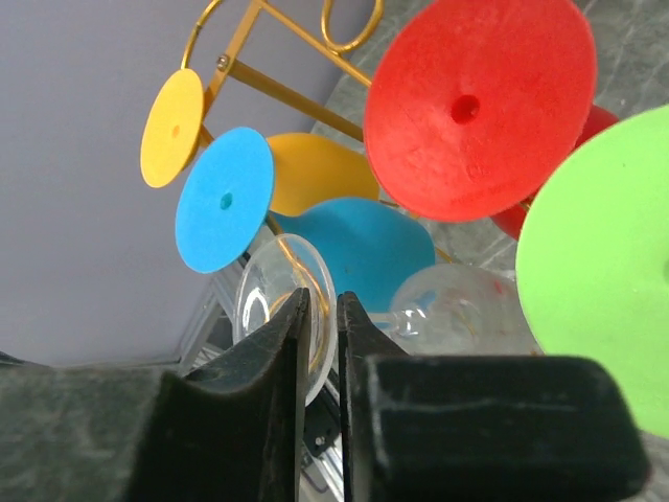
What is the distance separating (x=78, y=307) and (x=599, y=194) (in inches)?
30.11

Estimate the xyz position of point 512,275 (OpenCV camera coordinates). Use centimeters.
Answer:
(18.4, 3.0, 44.2)

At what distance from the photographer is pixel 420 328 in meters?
0.222

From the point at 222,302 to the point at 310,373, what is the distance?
0.674 meters

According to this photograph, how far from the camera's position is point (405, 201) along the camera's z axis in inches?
5.52

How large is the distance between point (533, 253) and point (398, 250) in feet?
0.519

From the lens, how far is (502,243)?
1.490ft

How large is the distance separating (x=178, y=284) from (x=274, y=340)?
2.401ft

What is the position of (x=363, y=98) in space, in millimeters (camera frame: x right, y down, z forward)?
(31, -221, 607)

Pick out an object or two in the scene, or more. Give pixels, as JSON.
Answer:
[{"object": "green glass", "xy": [601, 272]}, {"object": "red glass", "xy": [476, 110]}]

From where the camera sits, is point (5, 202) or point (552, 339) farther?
point (5, 202)

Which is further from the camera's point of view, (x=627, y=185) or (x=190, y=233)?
(x=190, y=233)

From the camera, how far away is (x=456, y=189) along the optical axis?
13.0cm

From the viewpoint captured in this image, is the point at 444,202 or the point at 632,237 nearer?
the point at 632,237

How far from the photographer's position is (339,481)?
563mm

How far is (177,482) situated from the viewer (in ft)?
0.124

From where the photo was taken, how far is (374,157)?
5.86 inches

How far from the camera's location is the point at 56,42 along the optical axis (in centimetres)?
44.6
